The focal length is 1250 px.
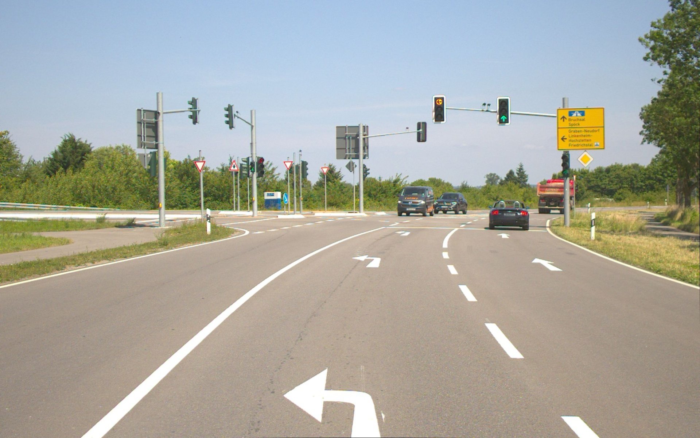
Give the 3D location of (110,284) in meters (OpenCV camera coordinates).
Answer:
(-3.86, 1.12, 20.31)

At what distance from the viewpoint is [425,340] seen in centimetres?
1292

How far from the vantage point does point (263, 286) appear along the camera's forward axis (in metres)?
20.0

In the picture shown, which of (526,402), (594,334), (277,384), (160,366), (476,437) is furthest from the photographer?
(594,334)

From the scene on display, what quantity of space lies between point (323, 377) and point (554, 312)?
6.66m

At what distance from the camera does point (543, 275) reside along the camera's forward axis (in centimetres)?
2388

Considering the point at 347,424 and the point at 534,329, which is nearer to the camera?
the point at 347,424

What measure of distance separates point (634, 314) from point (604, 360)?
476cm

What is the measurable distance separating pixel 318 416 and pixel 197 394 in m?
1.31

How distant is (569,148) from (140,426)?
53.0m

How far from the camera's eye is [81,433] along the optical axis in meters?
7.91

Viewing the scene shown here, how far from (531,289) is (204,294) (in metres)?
5.21

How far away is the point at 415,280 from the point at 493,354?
31.6 feet

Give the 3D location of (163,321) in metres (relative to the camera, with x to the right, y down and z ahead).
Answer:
(-2.18, 1.25, 14.78)

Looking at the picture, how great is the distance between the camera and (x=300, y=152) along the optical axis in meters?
71.4

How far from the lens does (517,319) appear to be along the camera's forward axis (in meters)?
15.2

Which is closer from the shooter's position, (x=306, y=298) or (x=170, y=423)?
(x=170, y=423)

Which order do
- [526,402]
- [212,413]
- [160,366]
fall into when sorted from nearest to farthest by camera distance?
[212,413] → [526,402] → [160,366]

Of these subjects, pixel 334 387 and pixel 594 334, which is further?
pixel 594 334

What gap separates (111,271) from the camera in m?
23.8

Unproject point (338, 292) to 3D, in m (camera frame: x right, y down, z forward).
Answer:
(-0.15, 1.18, 19.12)

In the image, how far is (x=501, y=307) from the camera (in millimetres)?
16803

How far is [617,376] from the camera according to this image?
1056cm
